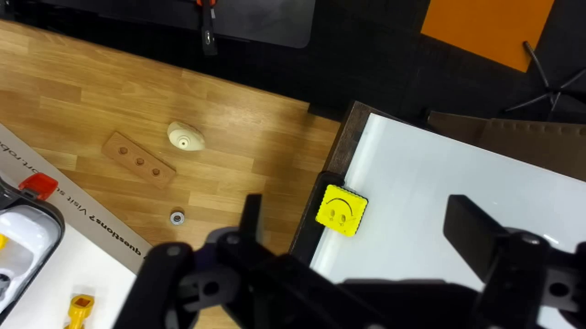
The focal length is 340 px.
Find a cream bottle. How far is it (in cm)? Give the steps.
Pixel: (186, 136)
Endpoints: (167, 131), (205, 143)
Apparent size = sqrt((205 - 167)^2 + (143 - 131)^2) = 40 px
Physical size ≈ 5.9 cm
Depth = focal length * physical size / apparent size = 340 * 5.9 / 40 = 50.2 cm
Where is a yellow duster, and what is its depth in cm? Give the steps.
Pixel: (342, 210)
Endpoints: (322, 202), (360, 219)
Apparent size = sqrt((360 - 322)^2 + (219 - 202)^2) = 42 px
Physical size ≈ 5.2 cm
Depth = focal length * physical size / apparent size = 340 * 5.2 / 42 = 42.1 cm
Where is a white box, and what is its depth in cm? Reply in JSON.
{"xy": [102, 269], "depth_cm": 48.7}
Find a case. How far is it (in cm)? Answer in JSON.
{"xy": [42, 225], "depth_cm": 40.4}
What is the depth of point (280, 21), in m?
0.552
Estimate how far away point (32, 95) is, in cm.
50.1
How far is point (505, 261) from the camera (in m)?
0.096
